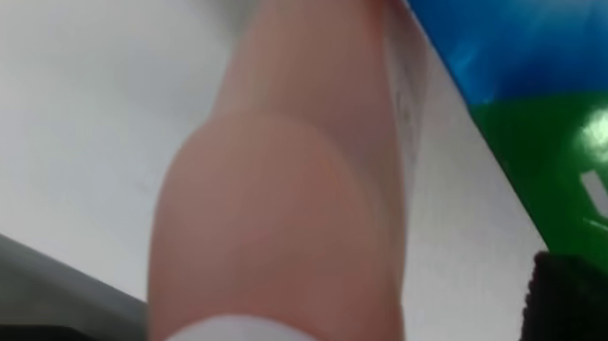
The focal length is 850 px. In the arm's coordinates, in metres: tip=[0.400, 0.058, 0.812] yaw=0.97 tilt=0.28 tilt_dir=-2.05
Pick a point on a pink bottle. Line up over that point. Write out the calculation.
Pink bottle: at (296, 188)
Spot straight below the gripper: (322, 106)
Offset right in the picture ≈ 0.007 m, ignoring height (the point only appears left of the landing spot because of the viewpoint)
Offset up in the picture ≈ 0.027 m, ignoring height (the point only appears below the landing spot because of the viewpoint)
Picture right, in the arm's axes = (cos(yaw), sin(yaw)) = (cos(0.97), sin(0.97)) = (0.565, 0.825)
Picture up, in the arm's axes = (-sin(yaw), cos(yaw)) = (-0.825, 0.565)
Move = offset right × picture right + offset up × picture up = 0.007 × (0.565, 0.825) + 0.027 × (-0.825, 0.565) = (-0.018, 0.021) m
Target = tip + move = (0.400, 0.058) + (-0.018, 0.021) = (0.382, 0.079) m
Length of the move = √((-0.018)² + 0.021²) = 0.028 m
Lined up before moving (within 0.02 m)? 0.028 ≥ 0.02, so no
